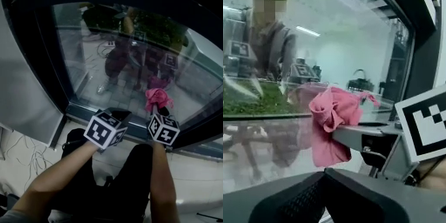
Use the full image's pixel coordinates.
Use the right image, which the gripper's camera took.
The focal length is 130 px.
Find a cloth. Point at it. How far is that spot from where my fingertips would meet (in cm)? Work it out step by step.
Where the fingertips would meet: pixel (333, 167), depth ≈ 11.0 cm
Cloth: pixel (334, 117), depth ≈ 19.6 cm
Forward = object depth - fingertip depth = 19.6 - 11.0 = 8.6 cm
Right of the fingertips ≈ 0.7 cm
Down from the fingertips ≈ -3.7 cm
Distance = √(forward² + right² + down²) = √(8.6² + 0.7² + (-3.7)²) = 9.4 cm
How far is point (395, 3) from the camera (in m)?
0.290
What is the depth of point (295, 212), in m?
0.065
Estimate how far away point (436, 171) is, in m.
0.117
